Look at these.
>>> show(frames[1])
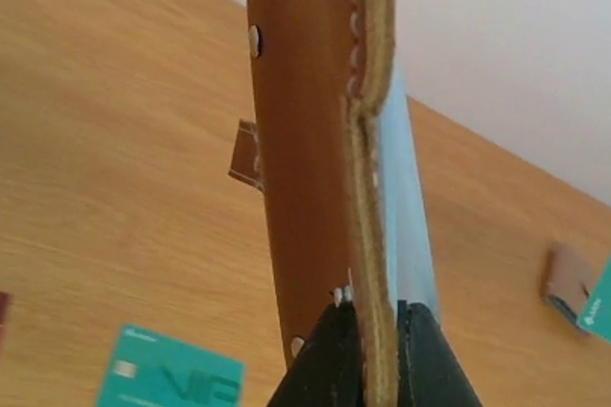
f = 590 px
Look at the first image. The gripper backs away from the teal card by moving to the right.
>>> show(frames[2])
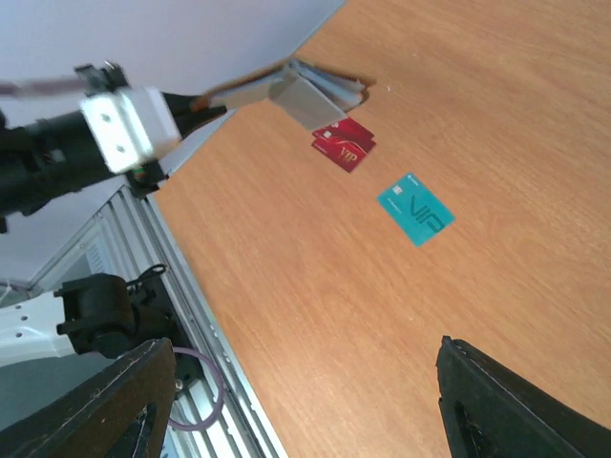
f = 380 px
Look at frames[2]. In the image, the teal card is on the right.
